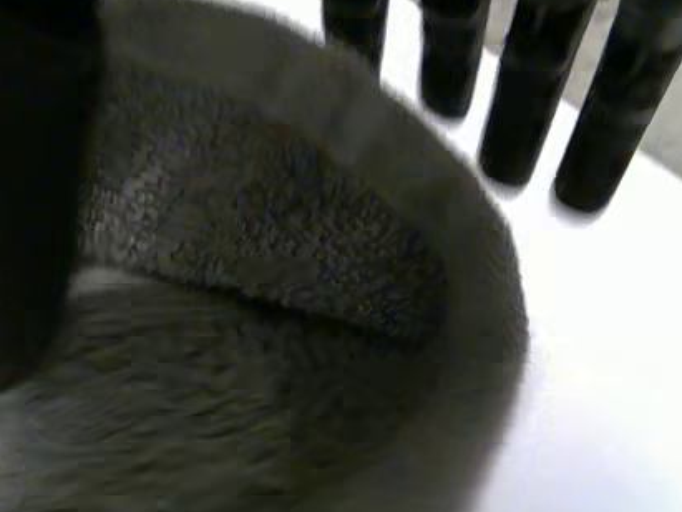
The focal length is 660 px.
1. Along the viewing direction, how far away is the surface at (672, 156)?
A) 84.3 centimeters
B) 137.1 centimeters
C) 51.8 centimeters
C
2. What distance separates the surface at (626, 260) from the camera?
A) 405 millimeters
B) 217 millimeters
A
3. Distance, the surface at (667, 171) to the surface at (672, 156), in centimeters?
1.2 centimeters.
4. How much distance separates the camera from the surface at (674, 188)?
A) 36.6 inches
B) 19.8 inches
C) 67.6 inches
B
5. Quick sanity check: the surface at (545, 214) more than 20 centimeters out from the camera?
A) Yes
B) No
A
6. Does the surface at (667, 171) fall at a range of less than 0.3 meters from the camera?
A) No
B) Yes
A
